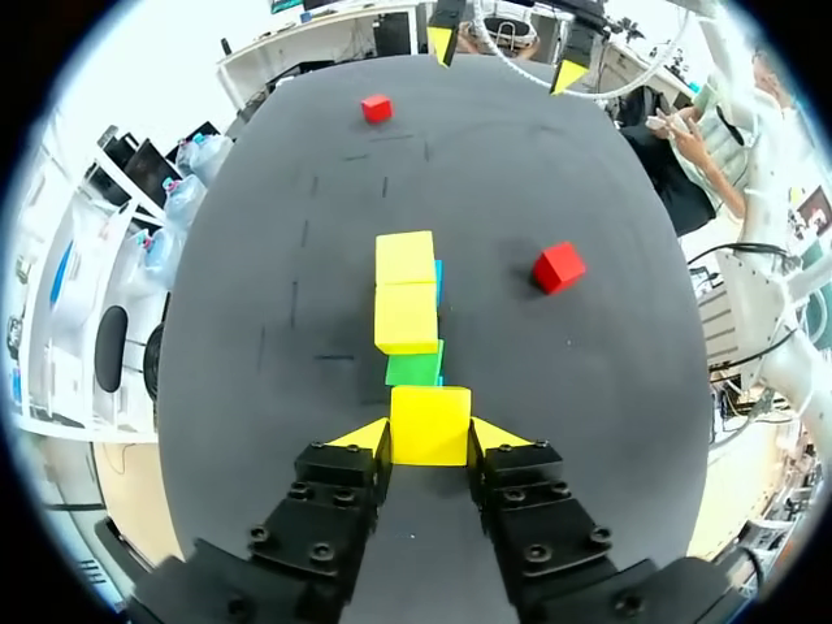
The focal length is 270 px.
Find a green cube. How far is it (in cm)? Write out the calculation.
Pixel: (406, 369)
Edge pixels: (389, 362), (441, 362)
Span in pixels = 441 - 389 = 52 px
True span: about 3.0 cm
Depth = focal length * true span / span in pixels = 270 * 3.0 / 52 = 15.6 cm
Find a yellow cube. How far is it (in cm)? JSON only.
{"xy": [429, 416], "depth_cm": 10.5}
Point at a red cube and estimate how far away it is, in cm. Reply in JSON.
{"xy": [559, 267], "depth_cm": 20.1}
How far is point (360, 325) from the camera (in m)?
0.22
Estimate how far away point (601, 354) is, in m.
0.21
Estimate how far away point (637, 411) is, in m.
0.19
